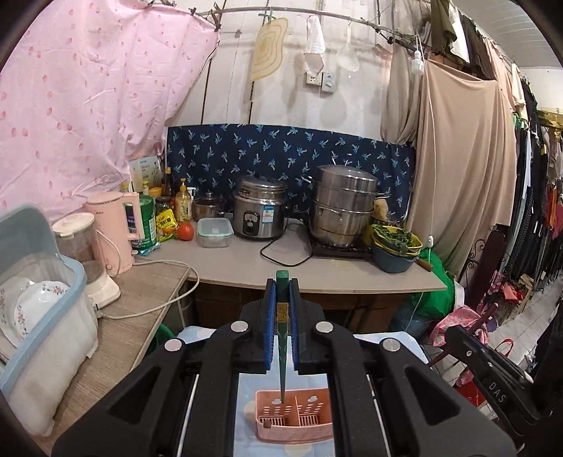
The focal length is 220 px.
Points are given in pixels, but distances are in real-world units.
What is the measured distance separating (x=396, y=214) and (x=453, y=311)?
26.03 inches

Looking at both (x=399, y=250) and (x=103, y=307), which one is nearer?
(x=103, y=307)

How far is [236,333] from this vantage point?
0.07 meters

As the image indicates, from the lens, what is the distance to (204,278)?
2.188ft

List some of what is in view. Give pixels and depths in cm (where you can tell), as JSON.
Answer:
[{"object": "green chopstick", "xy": [282, 337]}, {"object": "rice cooker", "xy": [258, 207], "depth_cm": 90.3}, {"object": "pink kettle", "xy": [114, 230], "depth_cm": 50.8}, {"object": "tomato", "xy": [185, 230], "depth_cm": 87.2}, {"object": "stacked steel steamer", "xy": [343, 204], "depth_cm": 82.9}, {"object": "lidded bin", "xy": [58, 348]}]

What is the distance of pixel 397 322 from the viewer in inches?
40.20

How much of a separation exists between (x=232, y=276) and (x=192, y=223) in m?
0.46

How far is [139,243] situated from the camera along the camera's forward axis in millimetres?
688

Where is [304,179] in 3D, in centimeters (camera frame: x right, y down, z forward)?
(12.0, -26.6, 115.9)

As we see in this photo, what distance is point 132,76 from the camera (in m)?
0.58

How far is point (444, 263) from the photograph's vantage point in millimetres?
1196

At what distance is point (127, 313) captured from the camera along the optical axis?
0.41m

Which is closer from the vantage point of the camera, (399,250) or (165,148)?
(399,250)

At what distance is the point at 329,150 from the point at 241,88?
2.069ft

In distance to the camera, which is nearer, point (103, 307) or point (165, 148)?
point (103, 307)

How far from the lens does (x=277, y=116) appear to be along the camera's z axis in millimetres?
1125

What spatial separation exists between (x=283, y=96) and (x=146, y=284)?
114.8 cm

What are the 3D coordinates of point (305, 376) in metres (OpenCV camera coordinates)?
(0.056, 0.348, 0.419)
